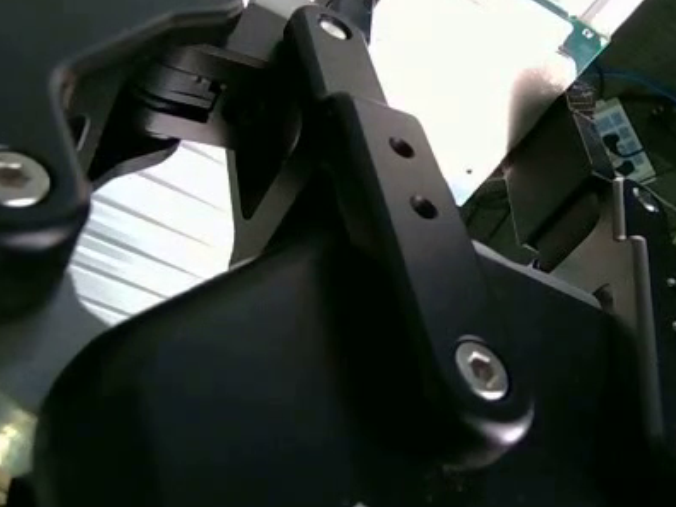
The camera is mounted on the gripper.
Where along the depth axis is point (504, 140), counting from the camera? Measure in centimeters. roughly 15.3 cm
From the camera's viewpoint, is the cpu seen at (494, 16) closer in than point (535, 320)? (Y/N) N
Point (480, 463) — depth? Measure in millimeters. roughly 68 mm
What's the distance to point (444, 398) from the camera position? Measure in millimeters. roughly 65 mm
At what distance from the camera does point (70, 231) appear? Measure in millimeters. roughly 66 mm
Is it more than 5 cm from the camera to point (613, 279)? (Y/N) Y
